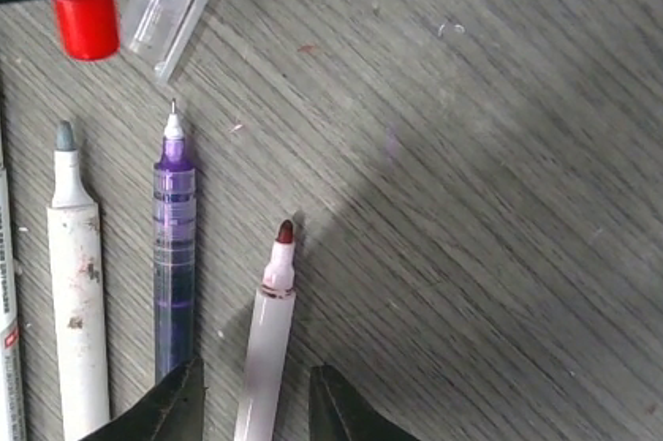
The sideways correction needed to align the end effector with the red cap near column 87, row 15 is 0.022 metres to the left.
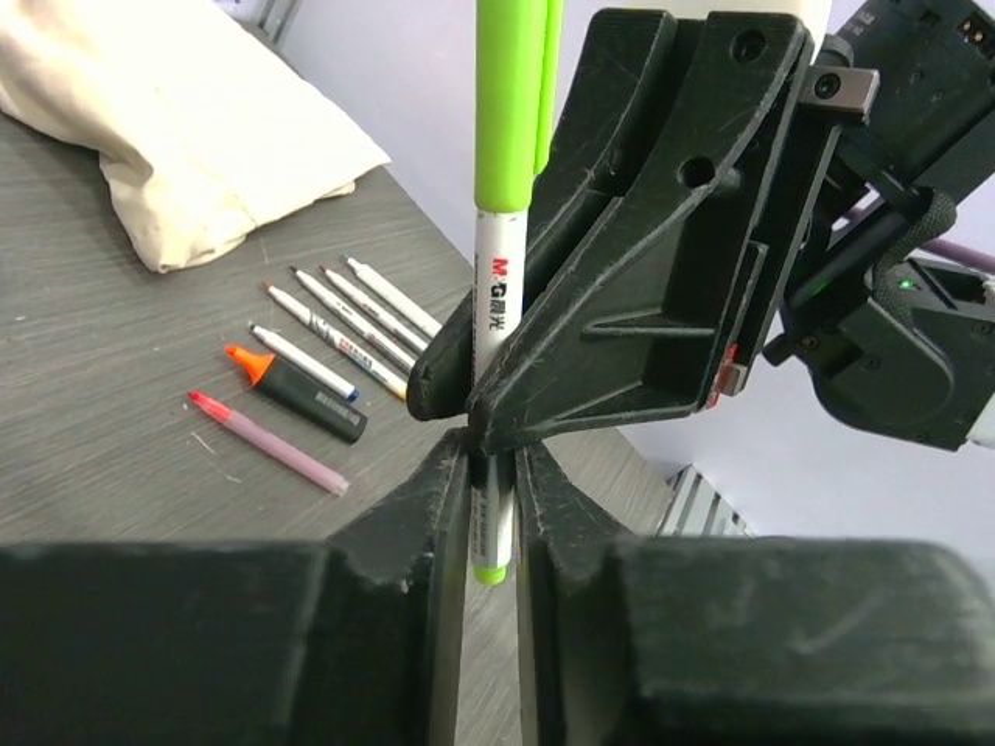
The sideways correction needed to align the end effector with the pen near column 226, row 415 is 0.154 metres to the left.
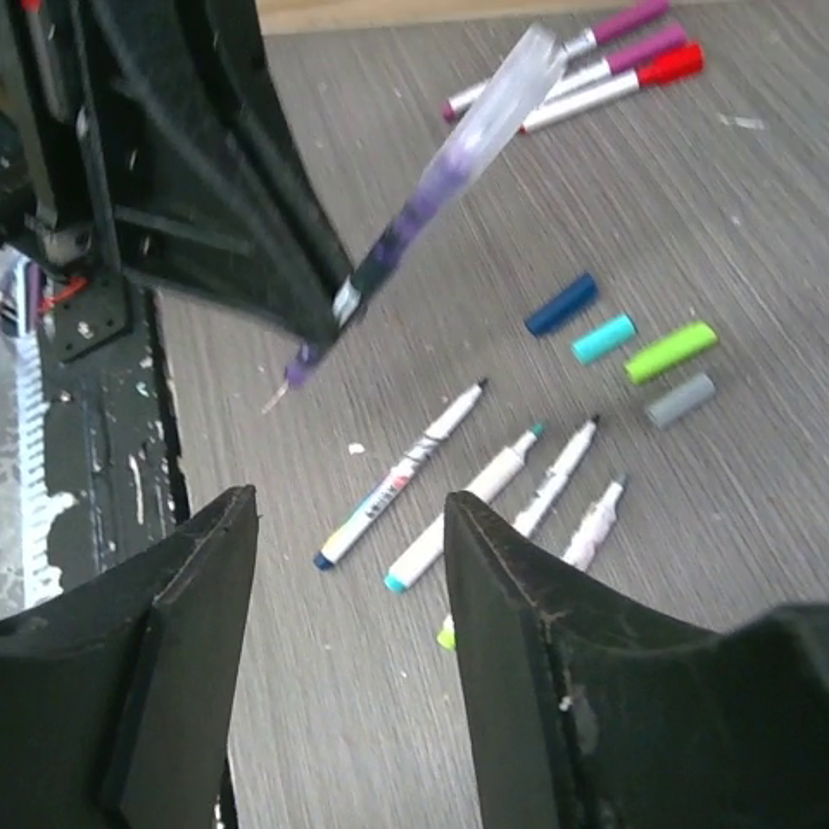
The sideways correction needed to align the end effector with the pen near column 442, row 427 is 0.047 metres to the right.
